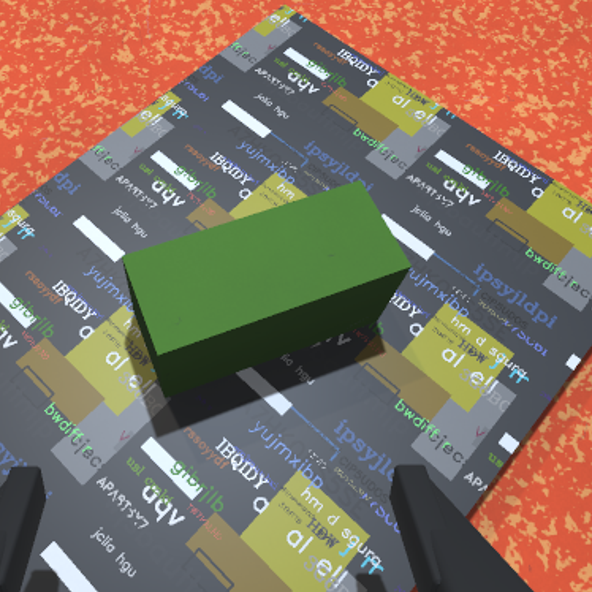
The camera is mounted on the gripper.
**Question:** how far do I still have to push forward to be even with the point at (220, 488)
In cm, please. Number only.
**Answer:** 2.8

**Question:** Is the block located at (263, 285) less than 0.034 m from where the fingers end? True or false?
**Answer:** False.

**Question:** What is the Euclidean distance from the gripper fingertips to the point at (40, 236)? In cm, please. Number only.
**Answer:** 10.8

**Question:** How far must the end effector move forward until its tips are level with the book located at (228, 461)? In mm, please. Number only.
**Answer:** 34

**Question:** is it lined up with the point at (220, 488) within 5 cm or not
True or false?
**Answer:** True.

